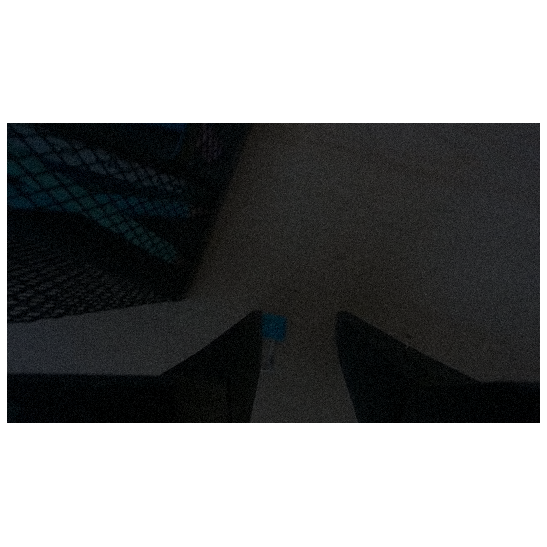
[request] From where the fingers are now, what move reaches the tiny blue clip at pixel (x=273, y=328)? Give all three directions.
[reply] 1.1 cm to the left, 0.3 cm down and 0.2 cm forward
